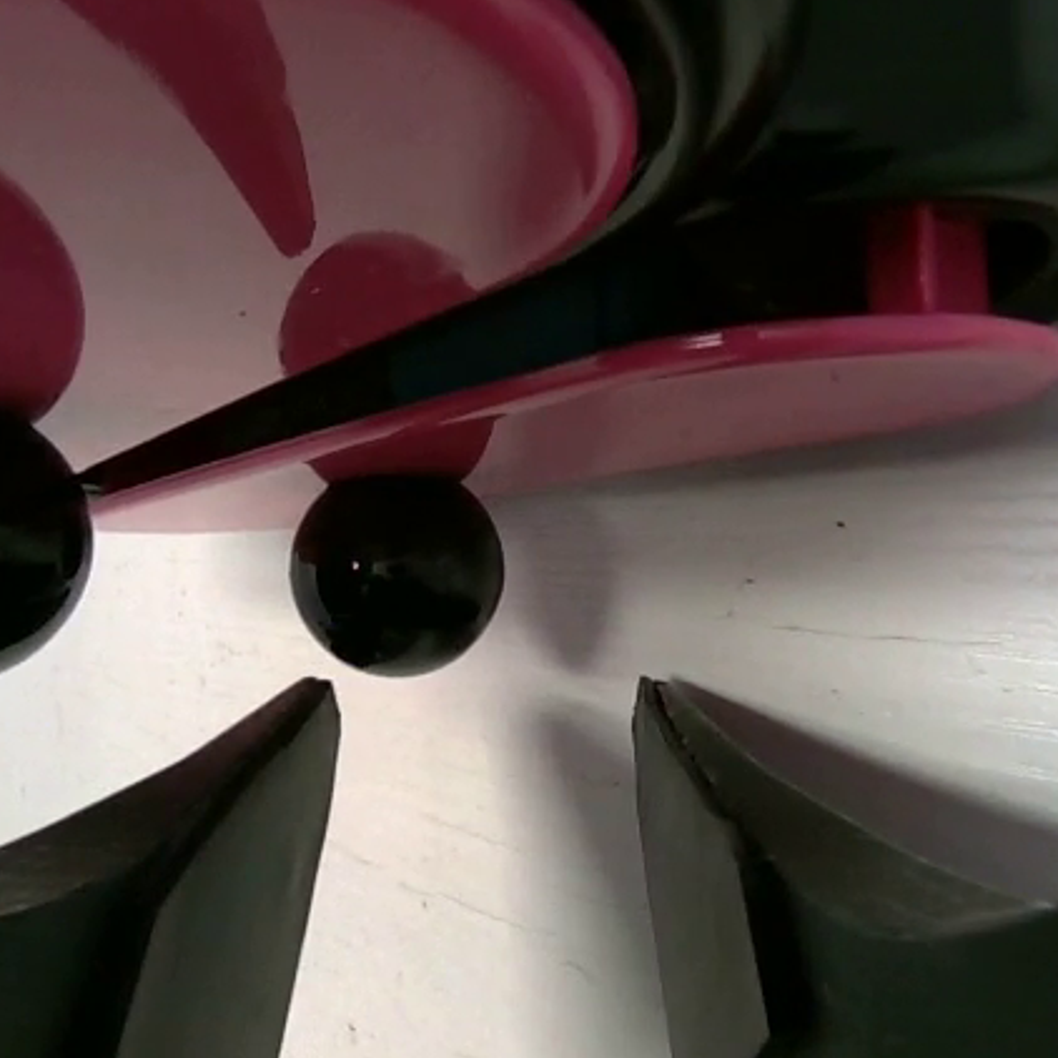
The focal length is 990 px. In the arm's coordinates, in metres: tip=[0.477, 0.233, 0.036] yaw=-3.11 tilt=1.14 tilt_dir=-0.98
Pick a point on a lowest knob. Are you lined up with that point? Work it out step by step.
Lowest knob: pixel (397, 572)
Going straight down, the gripper lands at: (578, 697)
Offset right in the image ≈ 0.006 m (measured in the arm's xy plane; from this camera angle, the point appears left of the landing spot)
Offset up in the image ≈ 0.020 m
Image right, in the arm's axes = (cos(yaw), sin(yaw)) = (cos(-3.11), sin(-3.11)) = (-1.000, -0.032)
Image up, in the arm's axes = (-sin(yaw), cos(yaw)) = (0.032, -1.000)
Move = offset right × image right + offset up × image up = 0.006 × (-1.000, -0.032) + 0.020 × (0.032, -1.000) = (-0.005, -0.020) m
Goal = tip + move = (0.477, 0.233) + (-0.005, -0.020) = (0.472, 0.213) m
Distance to move = √((-0.005)² + (-0.020)²) = 0.021 m
Lined up (within 0.02 m)? 0.021 ≥ 0.02, so no
